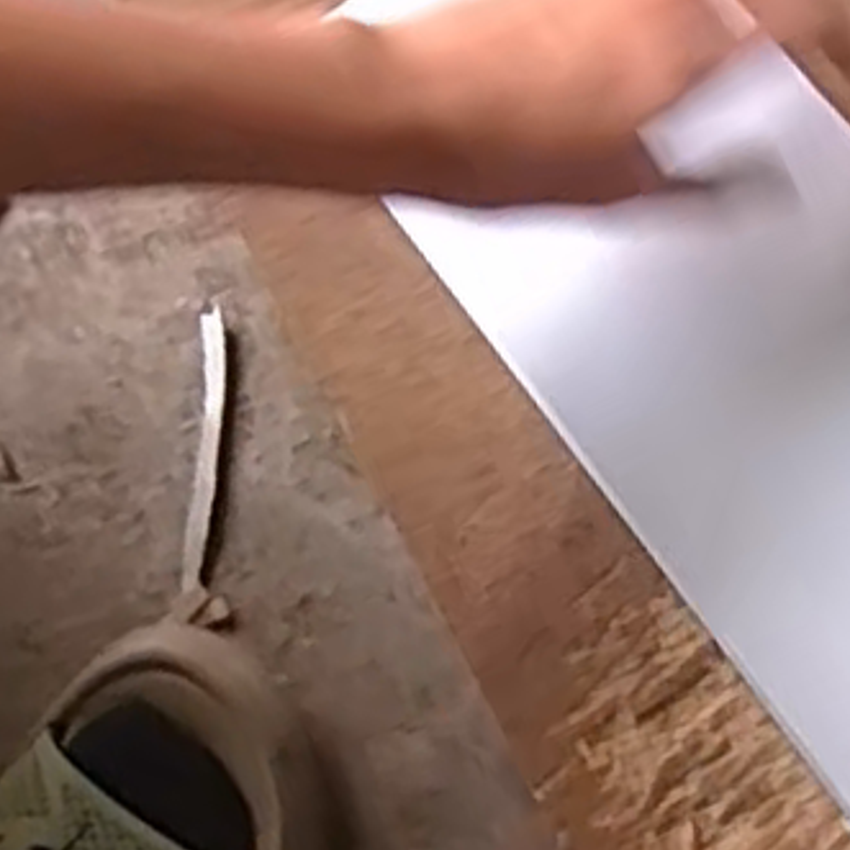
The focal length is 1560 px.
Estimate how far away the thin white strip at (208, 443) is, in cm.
54.0
